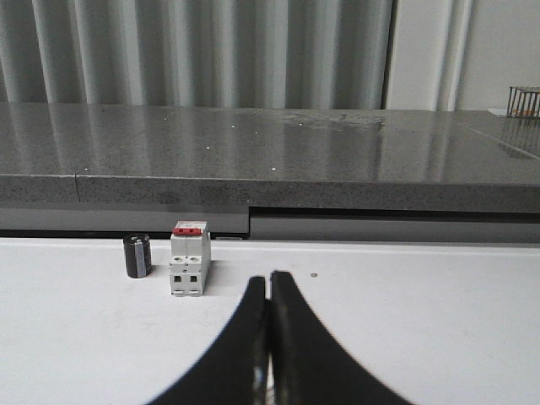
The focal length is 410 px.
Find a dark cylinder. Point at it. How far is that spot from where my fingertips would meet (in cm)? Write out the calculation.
Where the fingertips would meet: at (277, 306), depth: about 11.7 cm
Dark cylinder: at (136, 242), depth: about 47.7 cm
Ahead = object depth - fingertip depth = 47.7 - 11.7 = 36.0 cm
Right of the fingertips: about -15.3 cm
Down from the fingertips: about 2.5 cm
Total distance = sqrt(ahead^2 + right^2 + down^2) = sqrt(36.0^2 + (-15.3)^2 + 2.5^2) = 39.2 cm
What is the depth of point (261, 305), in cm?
9.3
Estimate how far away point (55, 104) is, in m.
1.103
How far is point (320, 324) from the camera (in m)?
0.087
